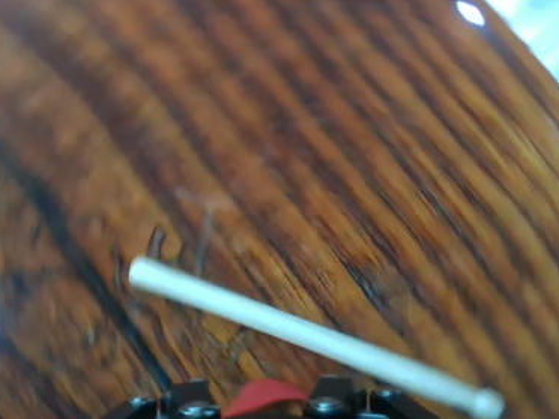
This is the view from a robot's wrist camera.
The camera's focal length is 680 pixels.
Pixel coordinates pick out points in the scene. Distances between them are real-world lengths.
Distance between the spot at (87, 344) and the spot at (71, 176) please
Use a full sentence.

In the real scene, the spot at (87, 344) and the spot at (71, 176) are separated by 0.099m, point to point.

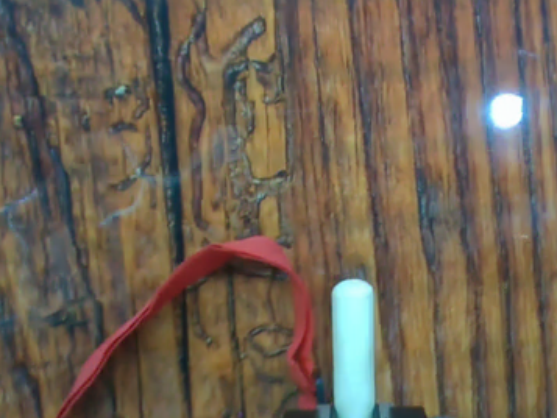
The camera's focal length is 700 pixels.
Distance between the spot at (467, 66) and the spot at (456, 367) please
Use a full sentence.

In the real scene, the spot at (467, 66) and the spot at (456, 367) are separated by 0.164m, point to point.

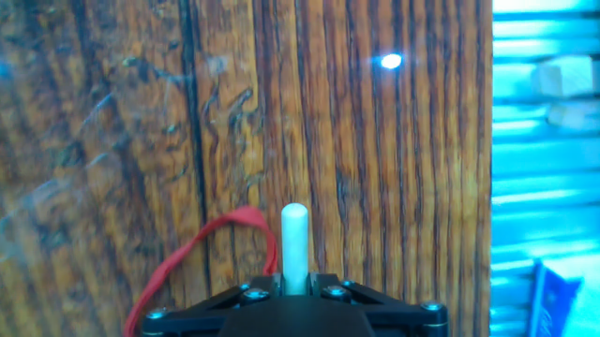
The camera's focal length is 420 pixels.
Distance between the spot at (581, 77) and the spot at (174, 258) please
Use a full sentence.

In the real scene, the spot at (581, 77) and the spot at (174, 258) are separated by 0.399m, point to point.

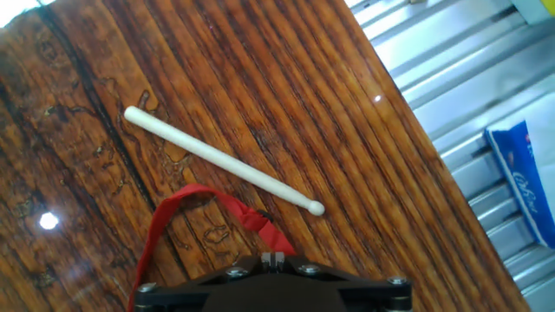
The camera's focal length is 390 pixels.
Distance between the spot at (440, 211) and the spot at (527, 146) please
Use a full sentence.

In the real scene, the spot at (440, 211) and the spot at (527, 146) are separated by 0.106m, point to point.

